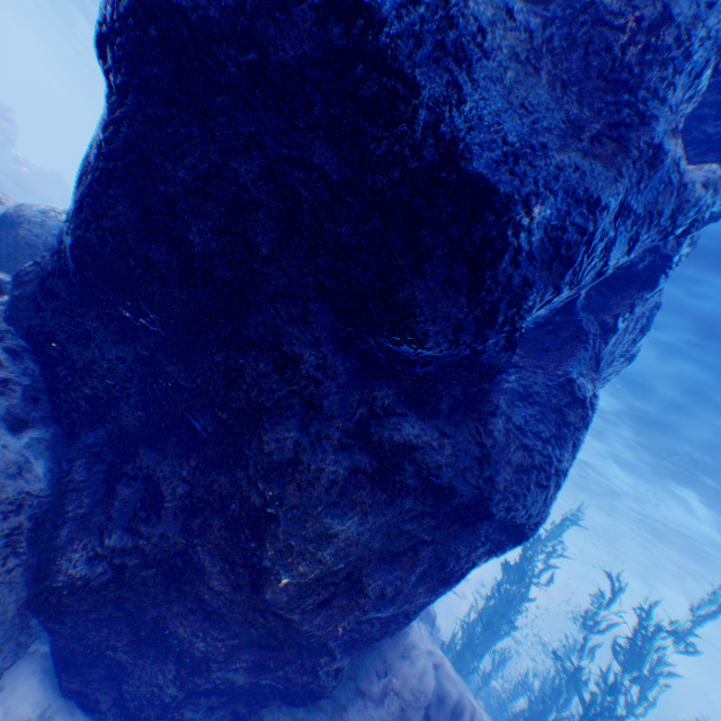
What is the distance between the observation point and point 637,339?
5.74 metres

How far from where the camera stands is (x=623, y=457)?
56.5 feet

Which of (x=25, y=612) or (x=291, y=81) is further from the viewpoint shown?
(x=25, y=612)

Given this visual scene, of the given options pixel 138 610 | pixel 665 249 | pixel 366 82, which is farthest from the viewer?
pixel 665 249

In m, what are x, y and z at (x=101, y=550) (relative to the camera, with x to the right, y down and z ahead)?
(-2.53, 1.86, 3.52)

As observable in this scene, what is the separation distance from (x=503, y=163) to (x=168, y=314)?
311cm

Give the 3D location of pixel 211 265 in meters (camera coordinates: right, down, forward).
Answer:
(-1.27, -0.81, 3.07)

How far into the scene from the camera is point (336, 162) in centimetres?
268

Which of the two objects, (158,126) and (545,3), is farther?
(545,3)

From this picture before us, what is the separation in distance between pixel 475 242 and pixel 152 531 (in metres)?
4.09

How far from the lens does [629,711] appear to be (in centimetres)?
934

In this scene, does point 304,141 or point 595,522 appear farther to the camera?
point 595,522

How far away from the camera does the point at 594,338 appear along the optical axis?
14.4 ft

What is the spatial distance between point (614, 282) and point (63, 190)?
130 ft

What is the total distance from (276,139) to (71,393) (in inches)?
127

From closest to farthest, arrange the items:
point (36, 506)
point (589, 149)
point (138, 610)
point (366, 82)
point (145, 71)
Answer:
point (366, 82), point (145, 71), point (589, 149), point (36, 506), point (138, 610)

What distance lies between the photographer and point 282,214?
288 cm

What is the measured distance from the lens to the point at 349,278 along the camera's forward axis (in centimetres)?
308

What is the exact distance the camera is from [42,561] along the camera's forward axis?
11.2 ft

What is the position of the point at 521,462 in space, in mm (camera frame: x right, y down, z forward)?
(1659, 1054, 3727)

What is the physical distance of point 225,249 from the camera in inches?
118

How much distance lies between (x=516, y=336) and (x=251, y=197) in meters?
2.51

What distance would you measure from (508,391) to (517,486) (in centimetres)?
102
